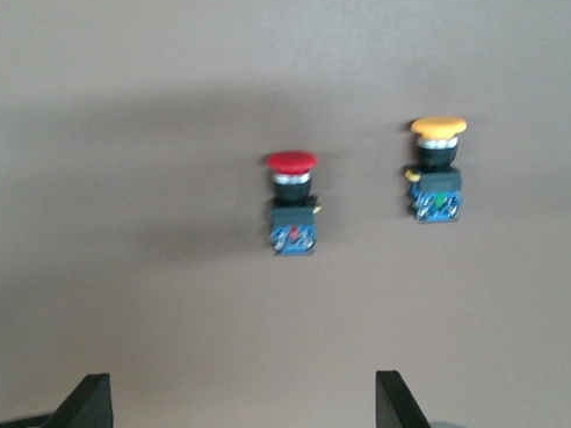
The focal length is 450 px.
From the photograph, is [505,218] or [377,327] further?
[377,327]

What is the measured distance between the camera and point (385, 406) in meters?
0.14

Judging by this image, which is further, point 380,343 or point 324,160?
point 380,343

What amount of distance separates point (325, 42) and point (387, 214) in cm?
14.5

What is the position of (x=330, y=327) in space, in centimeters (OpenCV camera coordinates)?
(4.0, 10.3, 40.8)

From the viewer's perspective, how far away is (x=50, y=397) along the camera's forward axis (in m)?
0.42

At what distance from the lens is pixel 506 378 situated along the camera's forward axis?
0.43 metres

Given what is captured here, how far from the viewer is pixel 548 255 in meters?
0.39

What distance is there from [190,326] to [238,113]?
0.638 feet

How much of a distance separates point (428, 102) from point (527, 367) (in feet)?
0.90

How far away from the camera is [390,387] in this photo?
135mm

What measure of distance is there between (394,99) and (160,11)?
18.4 centimetres

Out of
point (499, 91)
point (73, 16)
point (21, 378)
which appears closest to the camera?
point (73, 16)

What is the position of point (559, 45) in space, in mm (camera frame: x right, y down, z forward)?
(204, -125, 338)

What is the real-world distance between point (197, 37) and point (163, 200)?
0.13 m

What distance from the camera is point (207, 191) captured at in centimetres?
36.4

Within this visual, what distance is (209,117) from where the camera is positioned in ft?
1.13

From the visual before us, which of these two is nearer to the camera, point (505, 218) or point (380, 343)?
point (505, 218)

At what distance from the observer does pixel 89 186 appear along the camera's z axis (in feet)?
1.17

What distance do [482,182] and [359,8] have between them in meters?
0.17

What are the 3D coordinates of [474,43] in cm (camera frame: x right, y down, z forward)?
(13.9, -12.6, 33.5)

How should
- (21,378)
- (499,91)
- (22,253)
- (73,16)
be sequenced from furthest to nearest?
(21,378)
(22,253)
(499,91)
(73,16)

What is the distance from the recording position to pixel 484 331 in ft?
1.36
